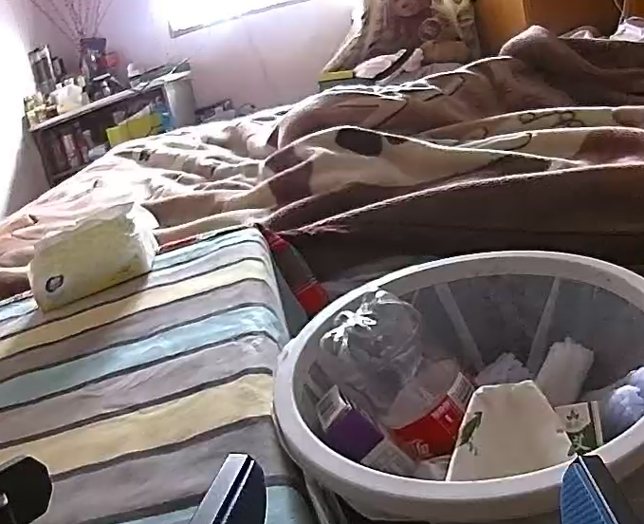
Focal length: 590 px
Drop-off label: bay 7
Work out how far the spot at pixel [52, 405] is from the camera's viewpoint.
about 38.8 cm
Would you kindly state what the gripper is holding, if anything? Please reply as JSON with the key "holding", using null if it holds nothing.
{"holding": null}
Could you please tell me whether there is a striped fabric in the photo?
Yes, there is.
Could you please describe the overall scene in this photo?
The photo shows a bedroom with a rumpled brown and cream patterned blanket spread across a bed. In front are a striped fabric surface with a soft pack on it and a round bin containing discarded packaging. A cluttered shelf stands near the wall in the background.
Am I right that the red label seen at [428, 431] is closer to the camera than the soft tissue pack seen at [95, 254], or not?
yes
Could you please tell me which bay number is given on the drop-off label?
The drop-off label gives bay 7.
